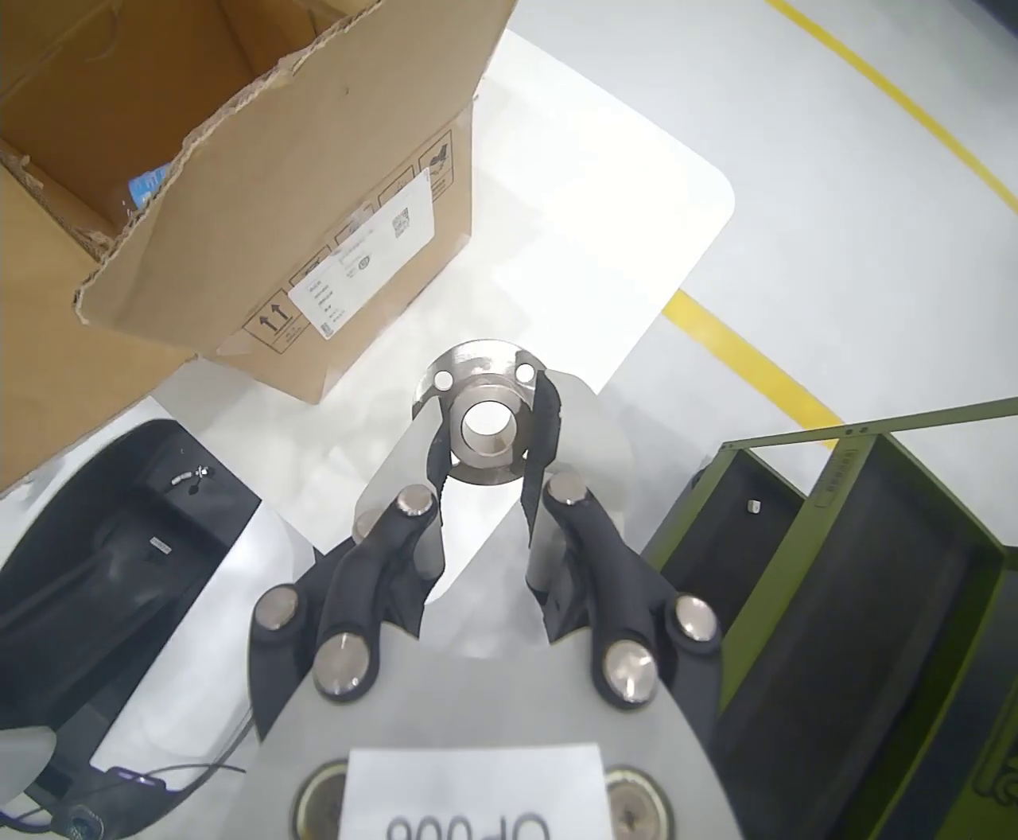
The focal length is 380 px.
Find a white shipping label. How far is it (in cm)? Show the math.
Position in the image: (344, 281)
Opposite edges: (306, 317), (431, 203)
Apparent span = sqrt((431 - 306)**2 + (317 - 203)**2) = 169 px
Actual span ~ 13.0 cm
Depth = focal length * actual span / apparent span = 380 * 13.0 / 169 = 29.2 cm
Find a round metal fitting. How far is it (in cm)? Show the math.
Position in the image: (479, 371)
Opposite edges: (460, 480), (487, 340)
Apparent span = sqrt((487 - 460)**2 + (480 - 340)**2) = 143 px
Actual span ~ 5.1 cm
Depth = focal length * actual span / apparent span = 380 * 5.1 / 143 = 13.6 cm
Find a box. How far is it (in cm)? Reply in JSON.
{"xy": [308, 130], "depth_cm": 14.9}
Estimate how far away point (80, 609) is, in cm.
57.5
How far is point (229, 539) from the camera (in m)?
0.707
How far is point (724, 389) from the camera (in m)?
1.040
